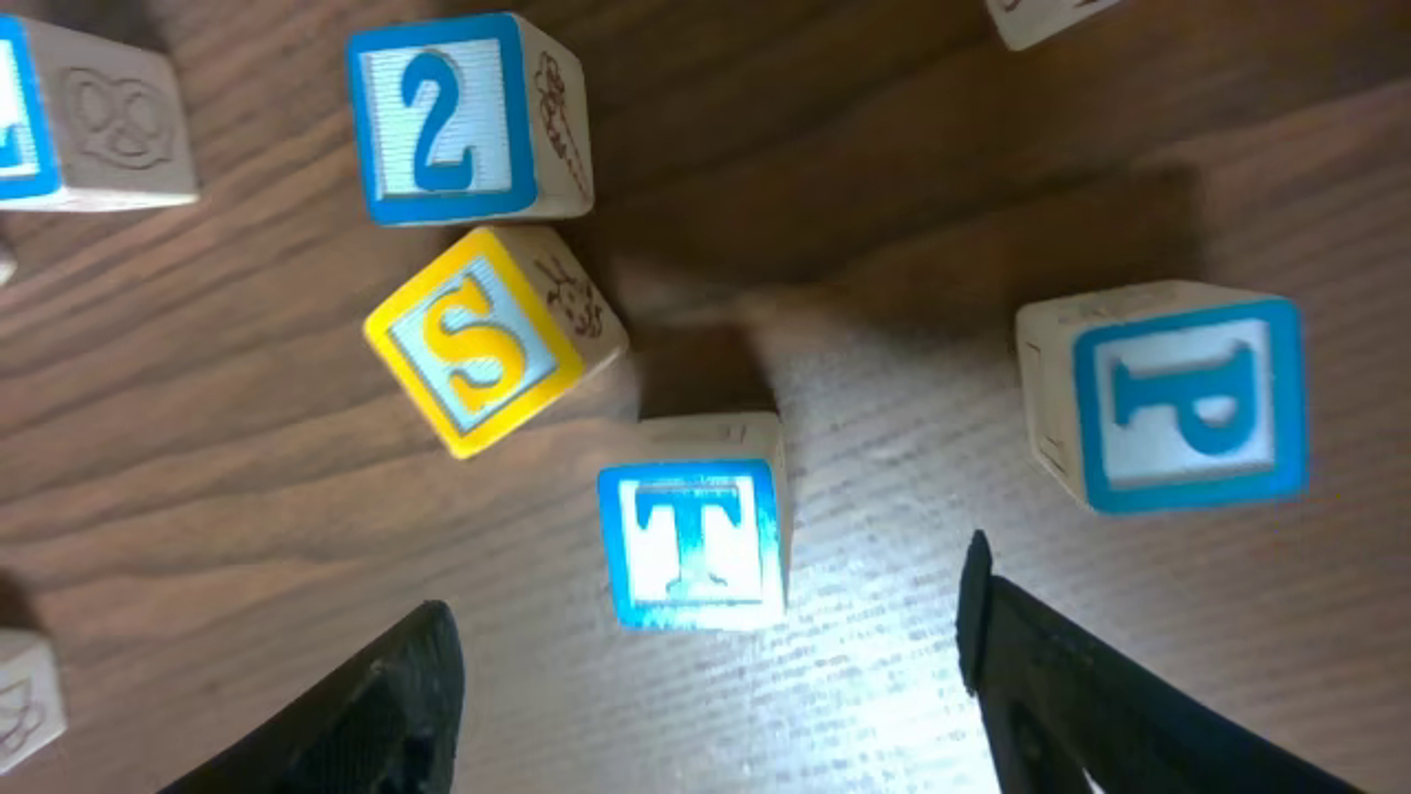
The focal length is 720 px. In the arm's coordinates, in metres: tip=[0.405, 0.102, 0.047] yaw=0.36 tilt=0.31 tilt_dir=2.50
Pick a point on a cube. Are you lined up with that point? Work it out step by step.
Cube: pixel (497, 329)
Spot straight below the gripper: (726, 572)
Offset right in the image: about -0.039 m
Offset up in the image: about 0.040 m
Image right, in the arm's axes = (cos(yaw), sin(yaw)) = (cos(0.36), sin(0.36)) = (0.936, 0.352)
Image up, in the arm's axes = (-sin(yaw), cos(yaw)) = (-0.352, 0.936)
Move = offset right * image right + offset up * image up = -0.039 * (0.936, 0.352) + 0.040 * (-0.352, 0.936) = (-0.051, 0.024) m
Goal = tip + move = (0.405, 0.102) + (-0.051, 0.024) = (0.354, 0.126) m
Length of the move = sqrt((-0.051)^2 + 0.024^2) = 0.056 m
Lined up (within 0.02 m)? 0.056 >= 0.02, so no
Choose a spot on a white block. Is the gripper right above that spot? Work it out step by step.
White block: pixel (36, 671)
Spot straight below the gripper: (726, 572)
Offset right in the image: about -0.186 m
Offset up in the image: about -0.054 m
Image right, in the arm's axes = (cos(yaw), sin(yaw)) = (cos(0.36), sin(0.36)) = (0.936, 0.352)
Image up, in the arm's axes = (-sin(yaw), cos(yaw)) = (-0.352, 0.936)
Move = offset right * image right + offset up * image up = -0.186 * (0.936, 0.352) + (-0.054) * (-0.352, 0.936) = (-0.155, -0.116) m
Goal = tip + move = (0.405, 0.102) + (-0.155, -0.116) = (0.250, -0.014) m
Length of the move = sqrt((-0.155)^2 + (-0.116)^2) = 0.194 m
Lined up (within 0.02 m)? 0.194 >= 0.02, so no
